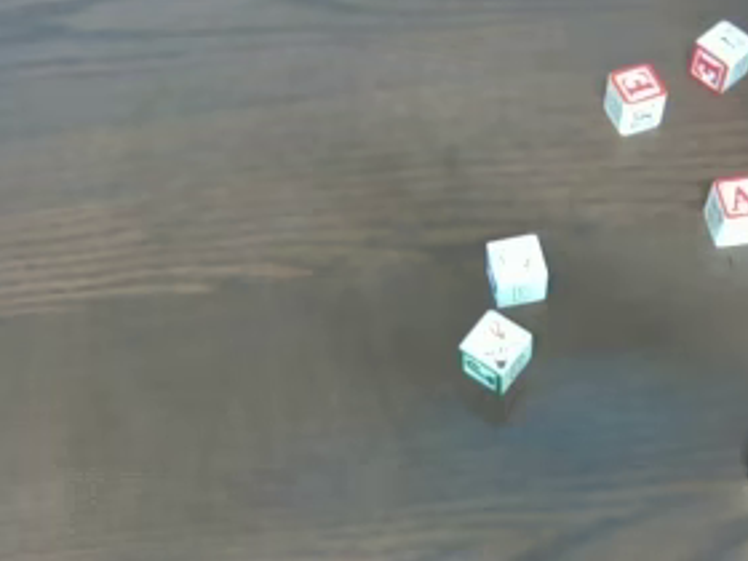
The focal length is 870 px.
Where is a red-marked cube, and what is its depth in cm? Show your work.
Pixel: (735, 212)
Edges: (729, 176), (745, 241)
Apparent size = sqrt((745 - 729)^2 + (241 - 176)^2) = 67 px
Real size ≈ 4.1 cm
Distance = focal length * real size / apparent size = 870 * 4.1 / 67 = 53.2 cm
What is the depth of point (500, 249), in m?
0.51
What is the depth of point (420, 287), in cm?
53.3
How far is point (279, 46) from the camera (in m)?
0.62
